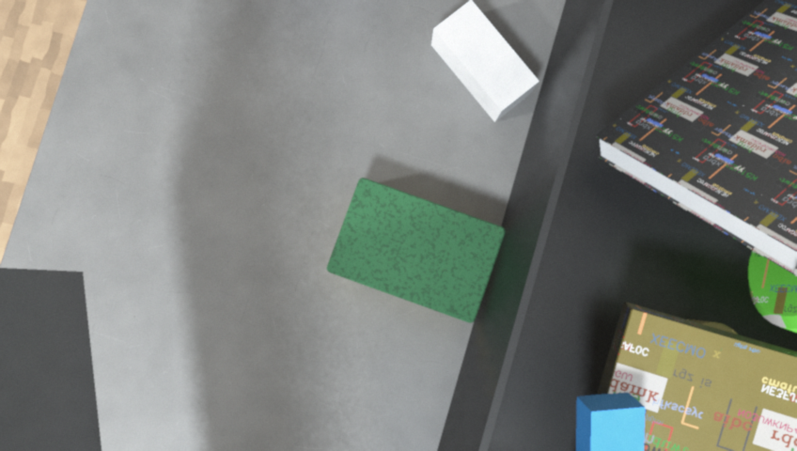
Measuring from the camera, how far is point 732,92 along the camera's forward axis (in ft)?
1.46

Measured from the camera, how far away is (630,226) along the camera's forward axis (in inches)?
20.80

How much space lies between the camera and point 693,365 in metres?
0.42

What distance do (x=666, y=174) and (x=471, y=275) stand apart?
0.485 feet

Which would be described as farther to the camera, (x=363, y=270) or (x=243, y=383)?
(x=243, y=383)

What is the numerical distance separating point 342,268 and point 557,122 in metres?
0.18

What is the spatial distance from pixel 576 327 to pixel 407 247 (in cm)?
14.7

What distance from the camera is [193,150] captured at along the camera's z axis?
0.54 meters

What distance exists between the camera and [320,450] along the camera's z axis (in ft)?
1.69

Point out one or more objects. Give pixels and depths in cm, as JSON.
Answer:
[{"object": "block", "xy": [483, 60], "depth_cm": 50.7}]

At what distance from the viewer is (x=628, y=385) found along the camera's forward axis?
432mm

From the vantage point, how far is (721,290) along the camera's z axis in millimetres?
524

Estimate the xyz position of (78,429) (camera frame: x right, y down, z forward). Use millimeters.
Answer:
(-175, 112, 372)

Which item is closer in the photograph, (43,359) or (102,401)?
(43,359)

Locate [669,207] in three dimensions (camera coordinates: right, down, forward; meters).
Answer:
(0.210, -0.014, 0.530)

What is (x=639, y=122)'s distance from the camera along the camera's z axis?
17.85 inches

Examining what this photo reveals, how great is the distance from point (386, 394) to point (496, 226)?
0.15 metres
